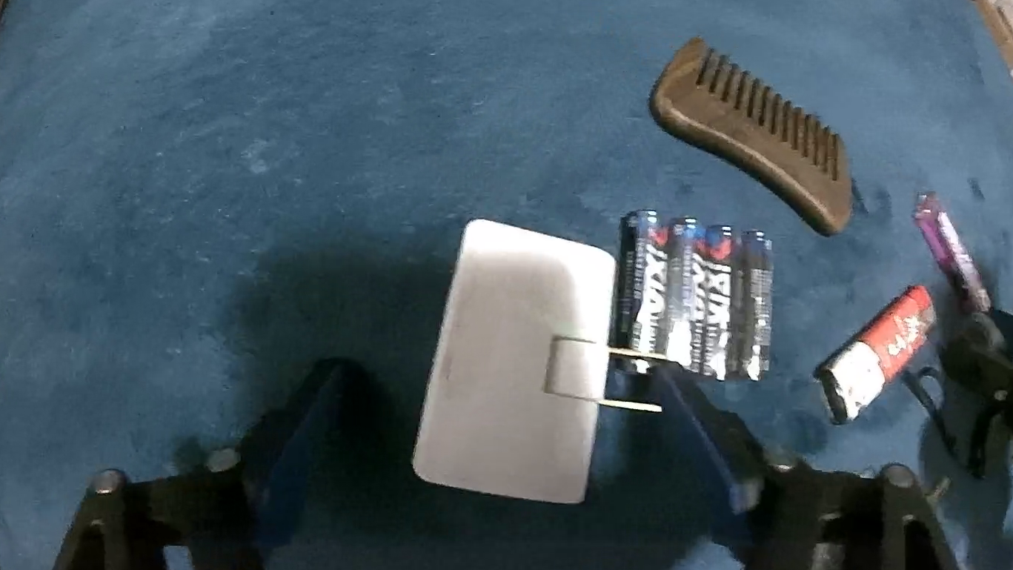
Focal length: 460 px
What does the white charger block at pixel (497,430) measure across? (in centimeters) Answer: 4.0 centimeters
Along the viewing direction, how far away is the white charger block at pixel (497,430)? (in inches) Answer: 3.7 inches
